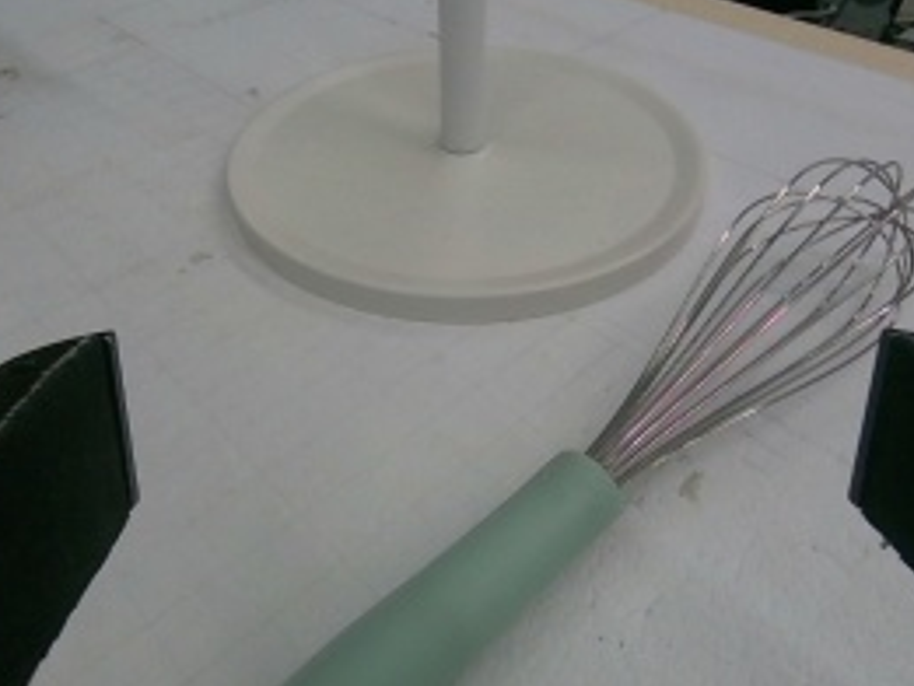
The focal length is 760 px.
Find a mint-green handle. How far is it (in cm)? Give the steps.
Pixel: (369, 684)
Opposite edges: (399, 589), (465, 662)
Size in the image = sqrt((465 - 399)^2 + (662 - 589)^2) = 98 px
Real size ≈ 2.1 cm
Distance from the camera = focal length * real size / size in the image = 760 * 2.1 / 98 = 16.3 cm
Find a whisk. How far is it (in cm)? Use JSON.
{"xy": [821, 264], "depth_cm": 28.3}
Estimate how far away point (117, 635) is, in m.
0.190
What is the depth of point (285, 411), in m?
0.242
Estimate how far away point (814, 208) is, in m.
0.309
